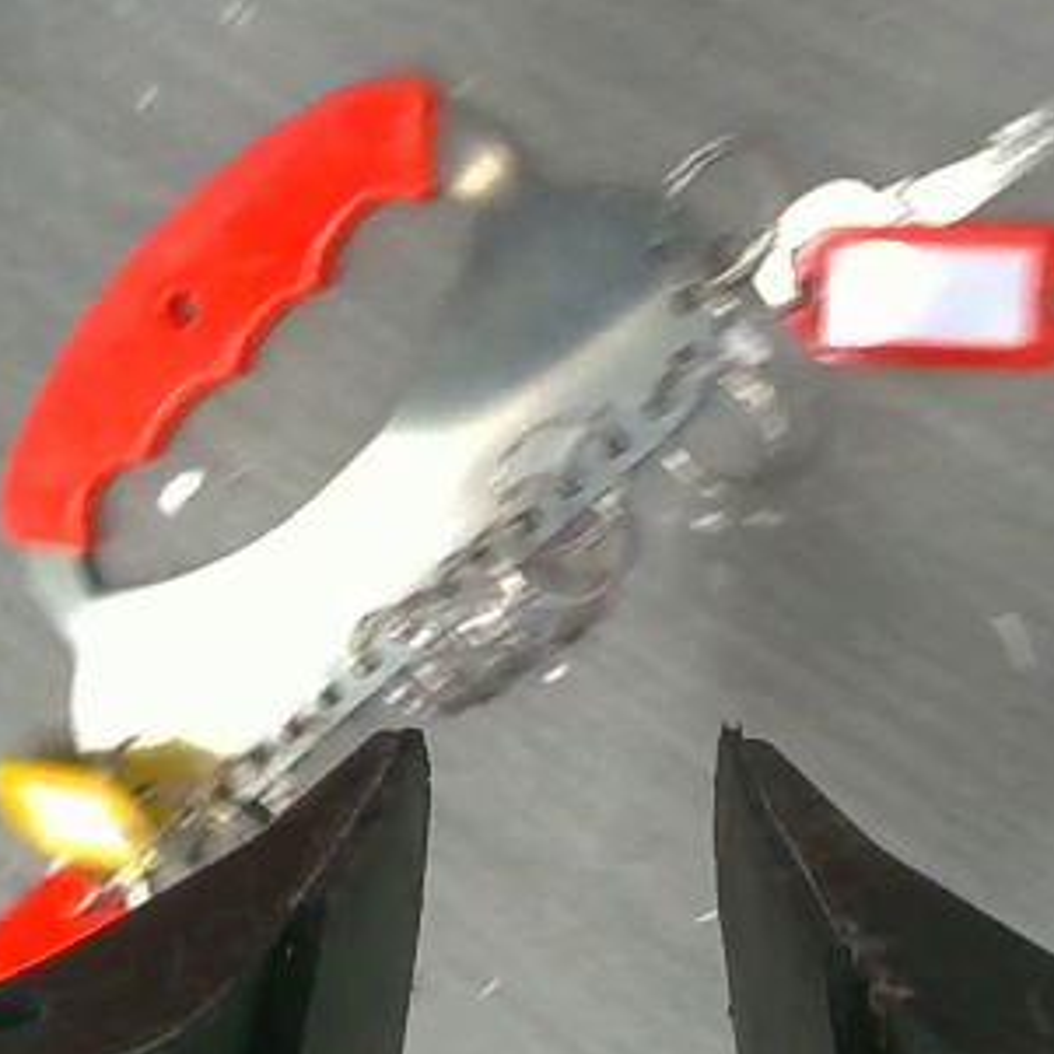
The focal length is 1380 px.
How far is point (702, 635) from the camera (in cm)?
23.1
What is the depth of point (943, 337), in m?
0.211
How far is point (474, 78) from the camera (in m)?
0.228
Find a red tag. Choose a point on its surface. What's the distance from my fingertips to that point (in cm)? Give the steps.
Where the fingertips would meet: pixel (566, 765), depth ≈ 14.9 cm
Red tag: pixel (968, 295), depth ≈ 20.9 cm
Forward = object depth - fingertip depth = 20.9 - 14.9 = 6.0 cm
Right of the fingertips ≈ 6.0 cm
Down from the fingertips ≈ -6.4 cm
Straight-line distance = √(forward² + right² + down²) = √(6.0² + 6.0² + (-6.4)²) = 10.6 cm
